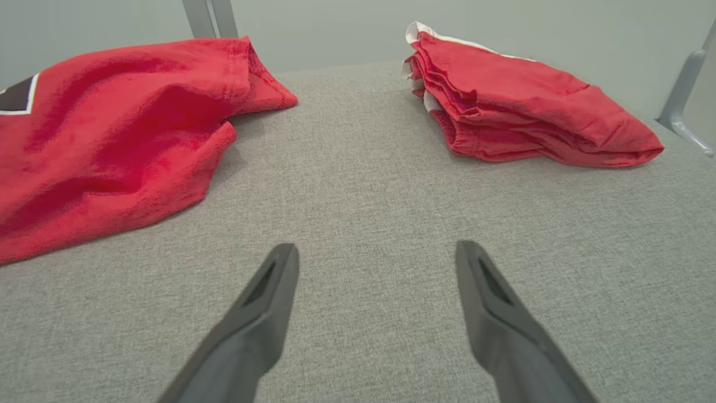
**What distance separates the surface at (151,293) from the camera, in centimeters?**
21.8

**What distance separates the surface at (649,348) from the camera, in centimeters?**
19.3

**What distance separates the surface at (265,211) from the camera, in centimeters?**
26.4

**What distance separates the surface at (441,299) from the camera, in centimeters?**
21.4

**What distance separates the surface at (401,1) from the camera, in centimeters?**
73.7

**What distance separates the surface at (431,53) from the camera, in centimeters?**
33.1

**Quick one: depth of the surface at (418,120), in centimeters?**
35.2

